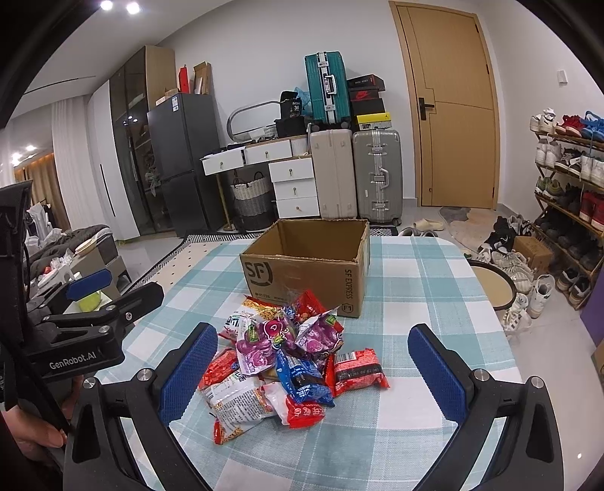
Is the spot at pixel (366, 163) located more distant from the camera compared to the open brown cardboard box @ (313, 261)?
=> yes
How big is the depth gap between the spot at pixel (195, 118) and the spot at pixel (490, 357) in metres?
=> Around 1.45 m deeper.
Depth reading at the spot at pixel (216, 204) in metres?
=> About 2.11 m.
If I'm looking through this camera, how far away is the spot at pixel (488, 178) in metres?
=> Around 1.73 m.
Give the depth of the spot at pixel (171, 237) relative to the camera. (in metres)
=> I'd say 2.36 m.
